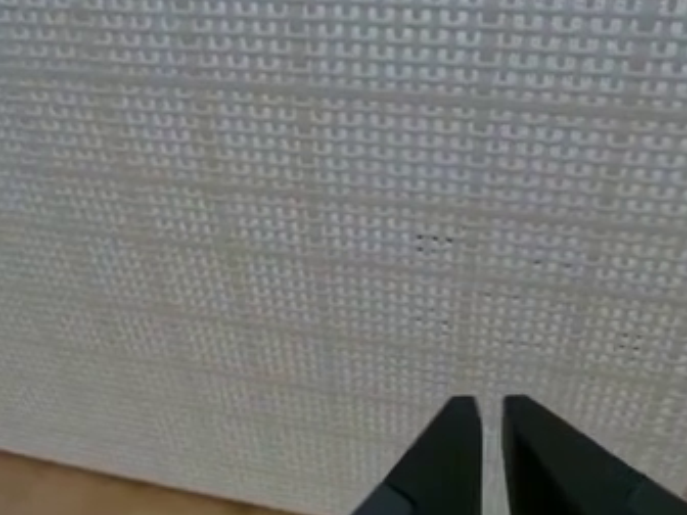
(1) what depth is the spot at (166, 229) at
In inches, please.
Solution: I'd estimate 6.9 inches.
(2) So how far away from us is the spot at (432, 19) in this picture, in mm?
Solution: Approximately 128 millimeters.
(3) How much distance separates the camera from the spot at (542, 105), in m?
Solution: 0.131 meters or so.
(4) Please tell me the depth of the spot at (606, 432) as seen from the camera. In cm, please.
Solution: About 17.3 centimeters from the camera.
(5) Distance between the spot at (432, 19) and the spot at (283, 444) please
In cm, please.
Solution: roughly 14.1 centimeters
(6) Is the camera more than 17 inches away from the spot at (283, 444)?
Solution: no
